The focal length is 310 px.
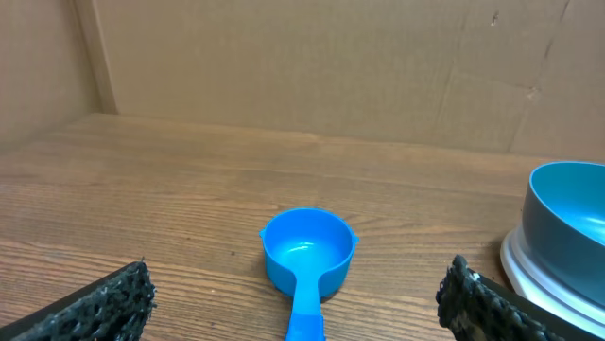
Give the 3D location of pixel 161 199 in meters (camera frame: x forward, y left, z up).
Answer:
(0.410, 0.191, -0.037)

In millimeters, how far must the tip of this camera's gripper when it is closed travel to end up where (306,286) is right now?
158

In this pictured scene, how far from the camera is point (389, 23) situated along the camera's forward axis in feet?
1.70

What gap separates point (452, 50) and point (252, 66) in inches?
14.05

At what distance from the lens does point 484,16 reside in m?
0.49

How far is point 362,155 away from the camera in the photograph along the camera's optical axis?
0.55 m

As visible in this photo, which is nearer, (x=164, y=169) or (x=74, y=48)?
(x=164, y=169)

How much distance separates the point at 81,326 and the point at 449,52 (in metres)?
0.60

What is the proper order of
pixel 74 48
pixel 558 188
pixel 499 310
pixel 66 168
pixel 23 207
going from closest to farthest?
pixel 499 310, pixel 558 188, pixel 23 207, pixel 66 168, pixel 74 48

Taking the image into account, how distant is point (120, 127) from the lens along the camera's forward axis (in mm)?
613

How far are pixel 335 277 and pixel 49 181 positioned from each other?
43.1 centimetres

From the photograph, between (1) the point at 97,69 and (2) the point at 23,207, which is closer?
(2) the point at 23,207

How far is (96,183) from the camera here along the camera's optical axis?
0.44 meters

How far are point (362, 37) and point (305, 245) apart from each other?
0.38 meters

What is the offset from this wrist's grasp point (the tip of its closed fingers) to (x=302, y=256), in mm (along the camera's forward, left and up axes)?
(232, 0, -56)

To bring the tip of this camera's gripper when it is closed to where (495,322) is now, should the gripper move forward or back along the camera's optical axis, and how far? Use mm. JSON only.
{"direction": "back", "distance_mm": 21}

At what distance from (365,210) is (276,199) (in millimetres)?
121

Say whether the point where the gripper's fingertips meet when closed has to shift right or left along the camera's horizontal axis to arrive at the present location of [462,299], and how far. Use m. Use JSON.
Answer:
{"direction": "right", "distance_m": 0.047}

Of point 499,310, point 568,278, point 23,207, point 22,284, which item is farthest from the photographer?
point 23,207

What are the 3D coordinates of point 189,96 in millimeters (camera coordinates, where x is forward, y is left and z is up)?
(630, 235, 155)

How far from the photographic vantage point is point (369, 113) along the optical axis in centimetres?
59.4

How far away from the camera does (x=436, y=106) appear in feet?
1.87

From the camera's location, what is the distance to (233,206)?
1.327ft

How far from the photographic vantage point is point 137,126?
0.62 m

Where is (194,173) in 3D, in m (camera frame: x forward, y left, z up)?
(0.469, 0.167, -0.004)

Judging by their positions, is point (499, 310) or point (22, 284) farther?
point (22, 284)

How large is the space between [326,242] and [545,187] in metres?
0.24
